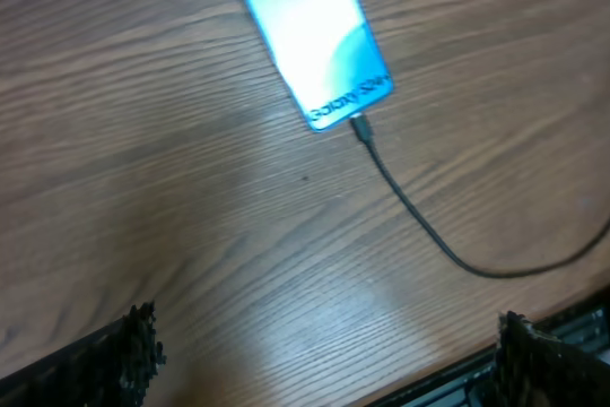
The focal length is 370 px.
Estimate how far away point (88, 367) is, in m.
0.071
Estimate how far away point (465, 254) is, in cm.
35.2
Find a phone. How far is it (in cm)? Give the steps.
Pixel: (315, 29)
Edge pixels: (278, 68), (368, 26)
Apparent size = √((368 − 278)² + (68 − 26)²) = 99 px
True size ≈ 7.6 cm
Depth = focal length × true size ÷ apparent size = 370 × 7.6 ÷ 99 = 28.4 cm
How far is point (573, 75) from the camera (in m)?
0.339
